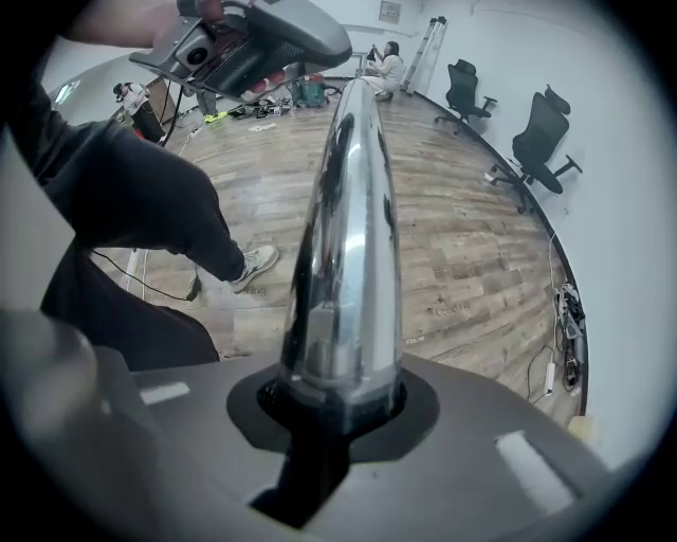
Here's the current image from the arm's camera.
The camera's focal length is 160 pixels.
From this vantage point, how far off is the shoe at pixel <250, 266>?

About 63.3 cm from the camera.

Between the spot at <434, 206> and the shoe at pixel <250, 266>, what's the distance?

approx 107.0 cm

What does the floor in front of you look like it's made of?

Wood or wood-look planks

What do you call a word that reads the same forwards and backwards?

A palindrome

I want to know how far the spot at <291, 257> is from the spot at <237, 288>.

Roughly 28.0 cm.

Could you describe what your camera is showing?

A fisheye view of a room with a wood-look floor, a shiny tapered object in the centre, a person's dark-trousered legs on the left, black office chairs on the right and another person in the background.

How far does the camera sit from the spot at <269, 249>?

67.0 cm, roughly.

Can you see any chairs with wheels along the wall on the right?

Yes, black office chairs

